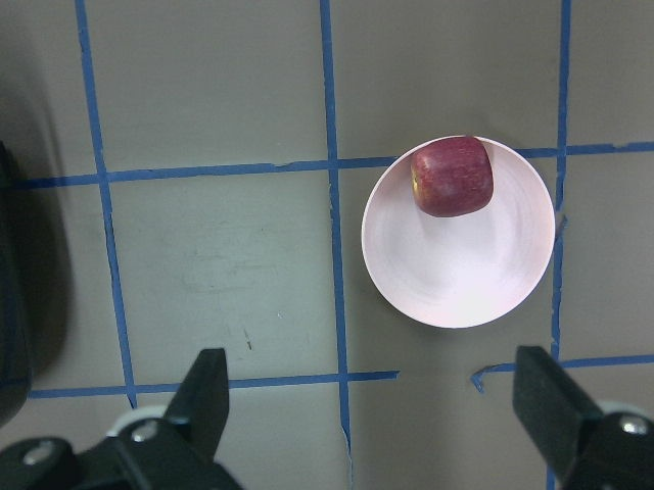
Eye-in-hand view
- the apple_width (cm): 7
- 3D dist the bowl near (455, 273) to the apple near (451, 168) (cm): 14
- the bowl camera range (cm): 52
